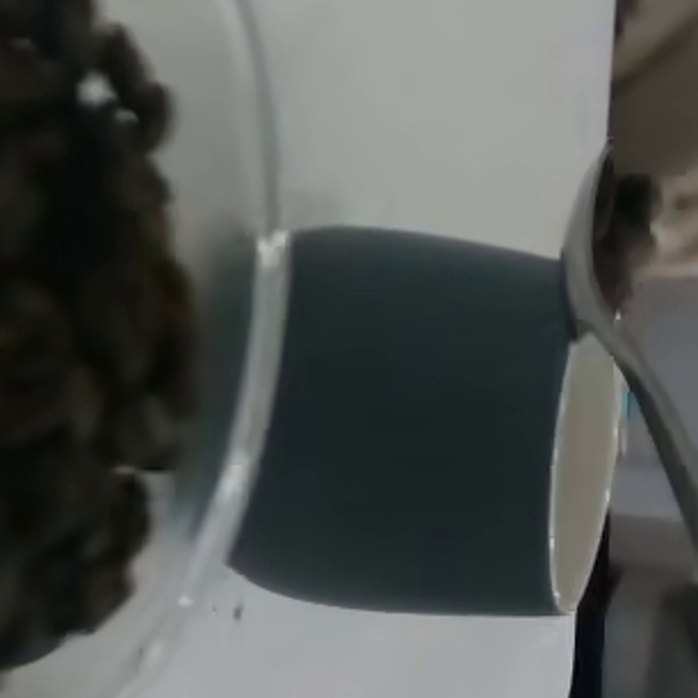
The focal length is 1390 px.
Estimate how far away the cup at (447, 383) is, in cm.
32.0
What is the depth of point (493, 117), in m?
0.564
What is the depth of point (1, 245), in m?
0.121
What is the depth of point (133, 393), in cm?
14.2
